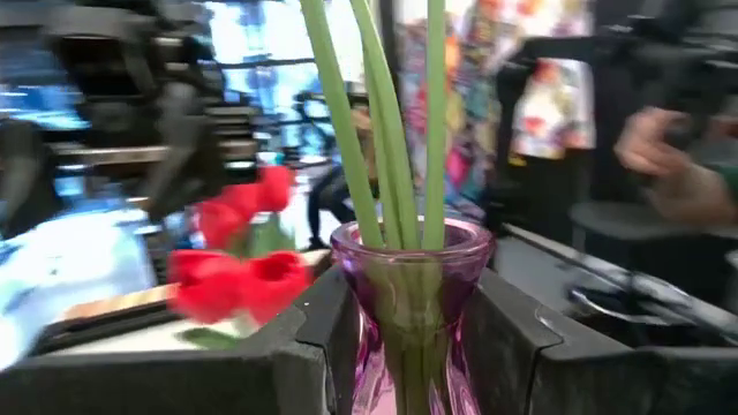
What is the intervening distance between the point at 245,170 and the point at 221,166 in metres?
0.017

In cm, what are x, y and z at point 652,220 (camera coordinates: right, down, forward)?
(116.2, 4.1, 153.7)

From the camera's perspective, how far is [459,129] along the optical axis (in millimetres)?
3107

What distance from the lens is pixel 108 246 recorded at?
3363 mm

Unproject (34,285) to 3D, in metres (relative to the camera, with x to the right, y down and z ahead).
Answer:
(-2.523, 0.553, 2.746)

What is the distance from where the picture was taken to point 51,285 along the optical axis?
8.964ft

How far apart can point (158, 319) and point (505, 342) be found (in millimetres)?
805

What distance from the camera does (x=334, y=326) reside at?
6.7 centimetres

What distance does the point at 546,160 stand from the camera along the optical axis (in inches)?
97.33

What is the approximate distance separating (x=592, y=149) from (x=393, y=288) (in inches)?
97.40

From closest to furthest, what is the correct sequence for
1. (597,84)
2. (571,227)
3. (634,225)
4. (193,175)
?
(193,175) → (634,225) → (597,84) → (571,227)

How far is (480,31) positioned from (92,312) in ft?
9.023

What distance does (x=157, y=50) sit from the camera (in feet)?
0.796

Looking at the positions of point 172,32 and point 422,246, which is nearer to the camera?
point 422,246

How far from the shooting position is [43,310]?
240.7 cm

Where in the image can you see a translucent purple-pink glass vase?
[411,306]

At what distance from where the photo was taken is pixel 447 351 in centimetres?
8.4

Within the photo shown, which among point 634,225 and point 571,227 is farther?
point 571,227
